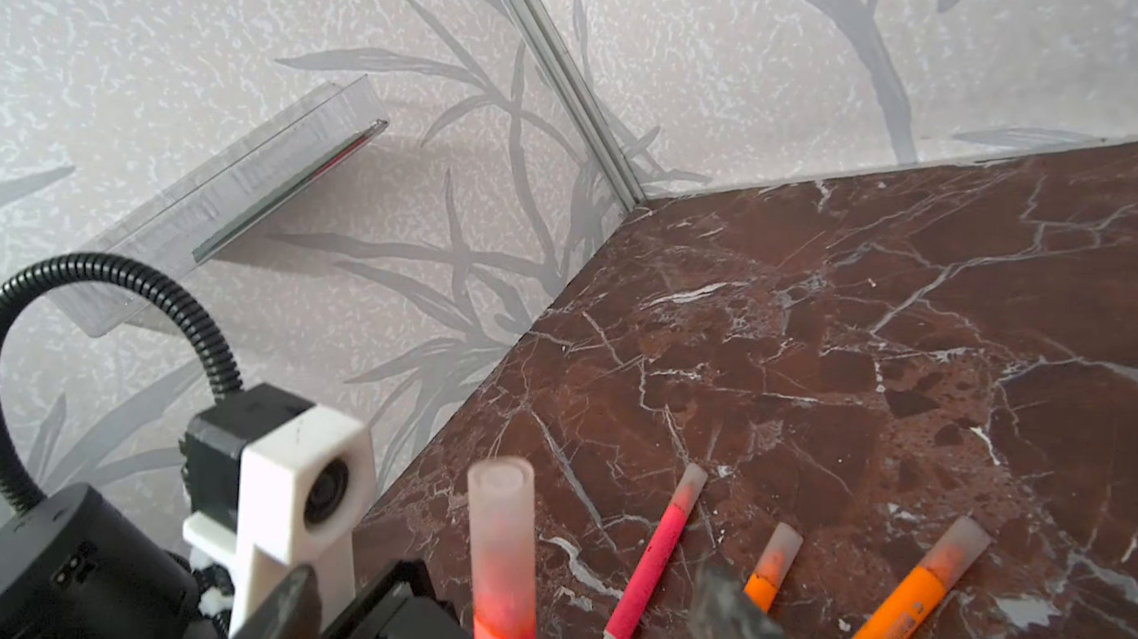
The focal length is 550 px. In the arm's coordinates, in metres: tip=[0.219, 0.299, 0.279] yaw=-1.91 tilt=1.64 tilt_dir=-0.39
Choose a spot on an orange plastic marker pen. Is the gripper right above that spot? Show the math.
Orange plastic marker pen: pixel (907, 606)
Going straight down, the gripper lands: below the image
Gap right in the image ≈ 0.079 m
Gap up in the image ≈ 0.127 m
Image right, in the arm's axes = (cos(yaw), sin(yaw)) = (cos(-1.91), sin(-1.91)) = (-0.333, -0.943)
Image up, in the arm's axes = (-sin(yaw), cos(yaw)) = (0.943, -0.333)
Move = gap right × image right + gap up × image up = 0.079 × (-0.333, -0.943) + 0.127 × (0.943, -0.333) = (0.093, -0.117) m
Target = tip + move = (0.219, 0.299) + (0.093, -0.117) = (0.312, 0.182) m
Length of the move = √(0.093² + (-0.117)²) = 0.149 m
Lined up (within 0.02 m)? 0.149 ≥ 0.02, so no
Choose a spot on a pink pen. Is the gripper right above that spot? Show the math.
Pink pen: pixel (646, 575)
Going straight down, the gripper lands: below the image
Gap right in the image ≈ -0.045 m
Gap up in the image ≈ 0.205 m
Image right, in the arm's axes = (cos(yaw), sin(yaw)) = (cos(-1.91), sin(-1.91)) = (-0.333, -0.943)
Image up, in the arm's axes = (-sin(yaw), cos(yaw)) = (0.943, -0.333)
Move = gap right × image right + gap up × image up = -0.045 × (-0.333, -0.943) + 0.205 × (0.943, -0.333) = (0.208, -0.026) m
Target = tip + move = (0.219, 0.299) + (0.208, -0.026) = (0.427, 0.273) m
Length of the move = √(0.208² + (-0.026)²) = 0.210 m
Lined up (within 0.02 m)? 0.210 ≥ 0.02, so no
